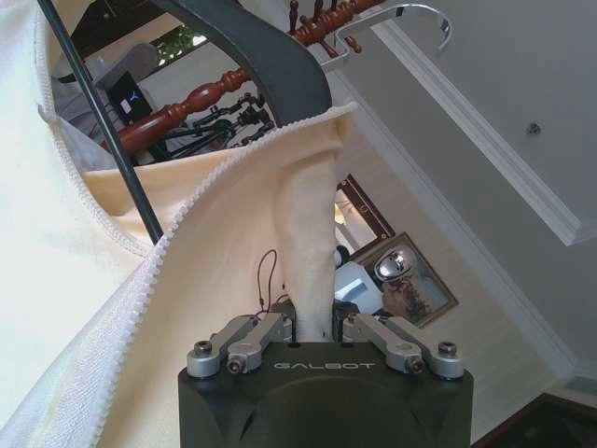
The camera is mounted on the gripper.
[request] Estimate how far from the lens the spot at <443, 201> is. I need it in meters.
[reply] 3.534 m
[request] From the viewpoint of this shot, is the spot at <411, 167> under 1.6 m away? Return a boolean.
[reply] false
